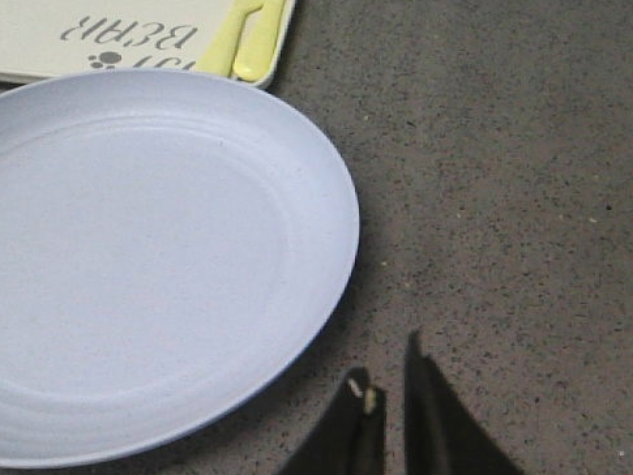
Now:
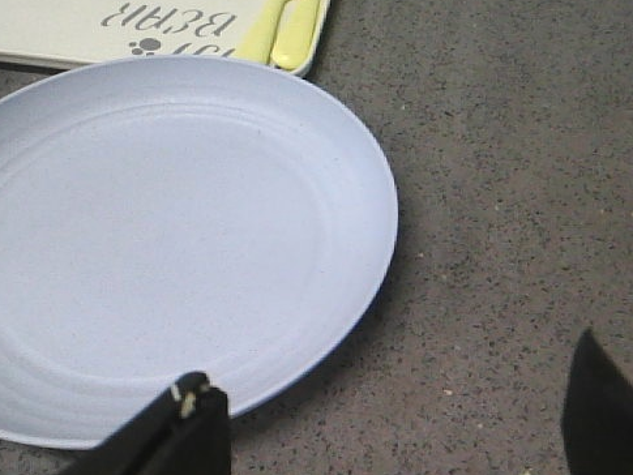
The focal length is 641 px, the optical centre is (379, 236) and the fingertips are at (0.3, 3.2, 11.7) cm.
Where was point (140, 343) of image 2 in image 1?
[99, 359]
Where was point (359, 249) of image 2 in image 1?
[321, 259]
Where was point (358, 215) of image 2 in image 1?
[320, 226]
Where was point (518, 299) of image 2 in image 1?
[480, 305]
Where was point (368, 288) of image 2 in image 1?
[330, 297]
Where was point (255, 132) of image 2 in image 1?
[216, 144]
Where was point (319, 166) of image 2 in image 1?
[281, 177]
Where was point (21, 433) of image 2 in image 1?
out of view
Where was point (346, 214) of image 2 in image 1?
[308, 224]
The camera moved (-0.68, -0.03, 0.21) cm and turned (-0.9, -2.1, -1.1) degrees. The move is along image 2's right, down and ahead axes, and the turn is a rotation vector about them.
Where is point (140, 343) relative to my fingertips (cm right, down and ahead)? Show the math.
Same point in image 1: (99, 359)
Lens distortion: small, but the parallax is too slight for a reliable depth
Depth ≈ 28.2 cm
Right of the camera = (x - centre x) · depth / focal length = (140 - 379) · 28.2 / 641 = -10.5 cm
Down from the camera = (y - centre y) · depth / focal length = (343 - 236) · 28.2 / 641 = 4.7 cm
From the fingertips = (right, down, depth) - fingertips = (-10.5, 4.7, 28.2) - (0.3, 3.2, 11.7) = (-10.8, 1.5, 16.5) cm
If I closed now, would that point be between the fingertips? no
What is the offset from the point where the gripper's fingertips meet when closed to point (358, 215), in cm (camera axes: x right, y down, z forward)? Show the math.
Same point in image 1: (320, 226)
Lens distortion: small
Without the rotation = (320, 226) rotated by (0.9, 2.1, 1.1) degrees = (344, 215)
Disparity in x = 344 - 358 = -14 px
Pixels from centre = 344 - 379 = -35 px
Depth = (focal length · move right - pixels from centre · move ahead) / disparity = (641 · (-0.68) - (-35) · 0.21) / (-14) = (-435.88 - (-7.35)) / (-14) = -428.53 / (-14) = 30.6 cm
Right of the camera = (x - centre x) · depth / focal length = (358 - 379) · 30.6 / 641 = -1.0 cm
Down from the camera = (y - centre y) · depth / focal length = (215 - 236) · 30.6 / 641 = -1.0 cm
From the fingertips = (right, down, depth) - fingertips = (-1.0, -1.0, 30.6) - (0.3, 3.2, 11.7) = (-1.3, -4.2, 18.9) cm
If I closed now, would that point be between the fingertips? no
